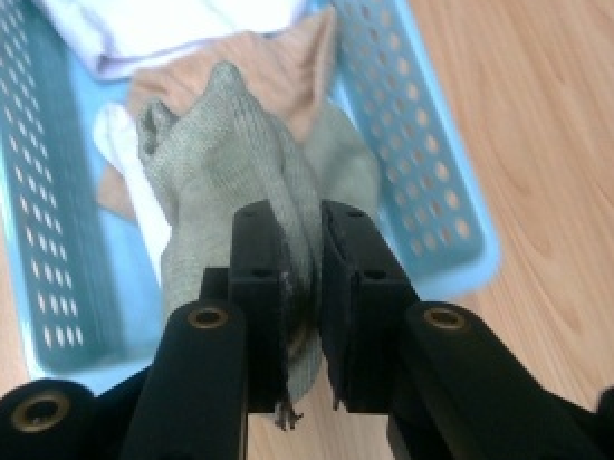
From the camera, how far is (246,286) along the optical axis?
7.6 centimetres

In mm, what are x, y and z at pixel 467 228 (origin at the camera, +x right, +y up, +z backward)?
(77, 1, -245)

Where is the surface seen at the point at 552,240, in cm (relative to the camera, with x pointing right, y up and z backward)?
(16.0, -0.6, -34.1)

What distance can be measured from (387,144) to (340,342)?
225 mm

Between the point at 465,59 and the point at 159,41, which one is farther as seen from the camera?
the point at 465,59

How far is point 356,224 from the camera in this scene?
3.85 inches

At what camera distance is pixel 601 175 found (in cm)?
36.2

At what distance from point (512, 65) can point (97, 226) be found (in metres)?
0.309

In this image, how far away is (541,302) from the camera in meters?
0.329

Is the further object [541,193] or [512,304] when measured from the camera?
[541,193]

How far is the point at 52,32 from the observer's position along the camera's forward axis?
29.1cm

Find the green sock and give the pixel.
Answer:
(235, 164)

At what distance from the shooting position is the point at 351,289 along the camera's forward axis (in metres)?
0.080

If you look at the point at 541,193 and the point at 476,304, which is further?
the point at 541,193

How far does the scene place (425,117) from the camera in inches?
10.15

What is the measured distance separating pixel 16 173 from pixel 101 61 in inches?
4.24

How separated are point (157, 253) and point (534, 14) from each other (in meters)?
0.331

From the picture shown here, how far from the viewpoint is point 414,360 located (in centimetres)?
7.0
